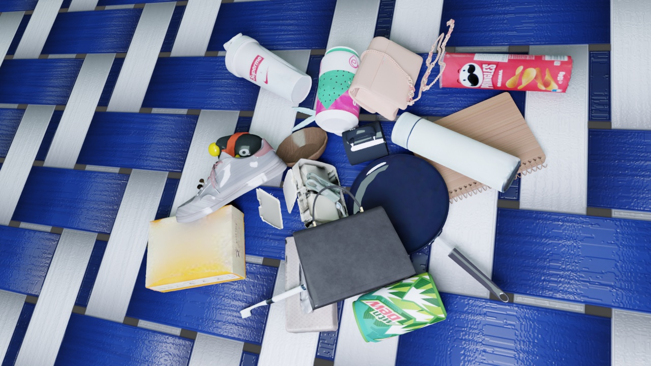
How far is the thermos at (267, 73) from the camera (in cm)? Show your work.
Edges: (223, 45), (310, 89)
Actual size parallel to the image plane ≈ 22.1 cm
Size in the image = √((310 − 223)² + (89 − 45)²) = 97 px
Focal length ≈ 470 px
Depth = focal length × actual size / size in the image = 470 × 22.1 / 97 = 107.1 cm
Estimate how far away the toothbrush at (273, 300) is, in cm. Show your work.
Edges: (240, 315), (305, 286)
Actual size parallel to the image plane ≈ 13.2 cm
Size in the image = √((305 − 240)² + (315 − 286)²) = 71 px
Depth = focal length × actual size / size in the image = 470 × 13.2 / 71 = 87.4 cm
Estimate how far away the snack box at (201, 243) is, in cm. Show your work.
Edges: (147, 248), (244, 248)
Actual size parallel to the image plane ≈ 20.0 cm
Size in the image = 244 − 147 = 97 px
Depth = focal length × actual size / size in the image = 470 × 20.0 / 97 = 96.9 cm
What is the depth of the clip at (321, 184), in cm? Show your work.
Edges: (306, 179), (340, 196)
Actual size parallel to the image plane ≈ 7.1 cm
Size in the image = √((340 − 306)² + (196 − 179)²) = 38 px
Depth = focal length × actual size / size in the image = 470 × 7.1 / 38 = 87.8 cm
